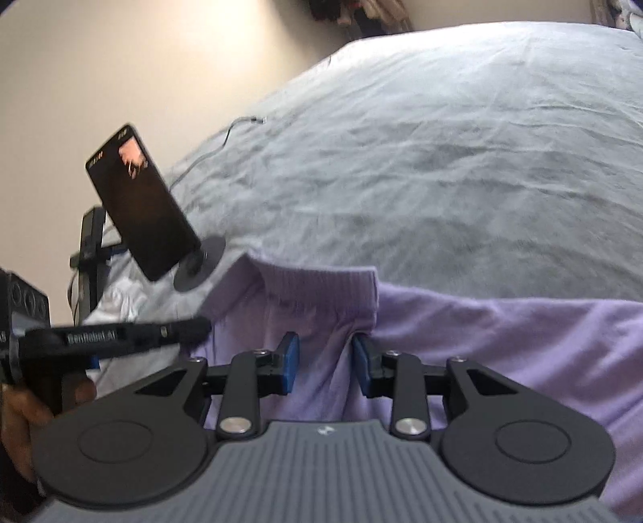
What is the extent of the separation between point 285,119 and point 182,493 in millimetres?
730

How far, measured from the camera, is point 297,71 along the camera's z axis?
1.868m

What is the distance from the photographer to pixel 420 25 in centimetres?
173.6

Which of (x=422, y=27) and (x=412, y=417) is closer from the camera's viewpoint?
(x=412, y=417)

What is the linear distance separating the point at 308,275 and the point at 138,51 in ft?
5.995

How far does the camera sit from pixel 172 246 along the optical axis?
28.1 centimetres

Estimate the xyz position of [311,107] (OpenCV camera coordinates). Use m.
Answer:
(-0.027, -0.365, 0.613)

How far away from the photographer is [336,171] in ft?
1.099

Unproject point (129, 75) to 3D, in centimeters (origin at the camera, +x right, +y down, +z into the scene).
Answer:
(-104.7, -103.9, 110.6)

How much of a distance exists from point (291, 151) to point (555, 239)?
0.393 metres

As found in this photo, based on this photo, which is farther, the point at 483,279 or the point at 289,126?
the point at 289,126

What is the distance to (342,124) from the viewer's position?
439mm

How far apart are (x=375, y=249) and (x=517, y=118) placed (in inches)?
9.57

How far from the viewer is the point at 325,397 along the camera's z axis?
0.426 ft

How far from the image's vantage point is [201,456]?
0.048m

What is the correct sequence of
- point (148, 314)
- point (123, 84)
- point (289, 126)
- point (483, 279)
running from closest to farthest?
point (483, 279), point (148, 314), point (289, 126), point (123, 84)

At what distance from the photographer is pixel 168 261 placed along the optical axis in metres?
0.283

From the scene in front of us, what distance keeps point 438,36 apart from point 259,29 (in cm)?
140.6

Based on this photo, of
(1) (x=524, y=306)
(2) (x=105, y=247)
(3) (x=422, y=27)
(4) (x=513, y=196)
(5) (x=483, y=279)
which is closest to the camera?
(1) (x=524, y=306)

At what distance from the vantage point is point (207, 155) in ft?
2.519

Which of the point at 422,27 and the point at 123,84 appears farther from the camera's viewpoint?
the point at 422,27

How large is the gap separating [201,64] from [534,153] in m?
1.870

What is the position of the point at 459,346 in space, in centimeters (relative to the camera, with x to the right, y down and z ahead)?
(6.9, 4.0, 13.8)
